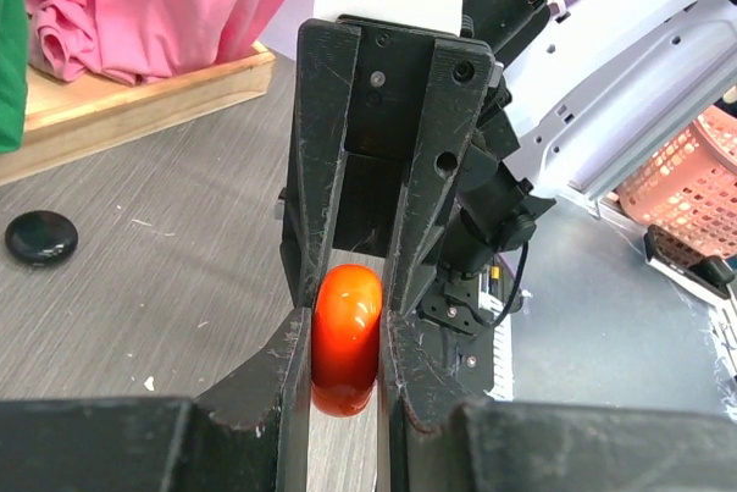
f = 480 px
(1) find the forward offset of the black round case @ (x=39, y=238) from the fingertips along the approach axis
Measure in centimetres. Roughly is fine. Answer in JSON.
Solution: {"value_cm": 16}
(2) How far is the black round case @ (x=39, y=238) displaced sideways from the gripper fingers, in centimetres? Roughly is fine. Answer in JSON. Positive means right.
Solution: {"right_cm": -23}
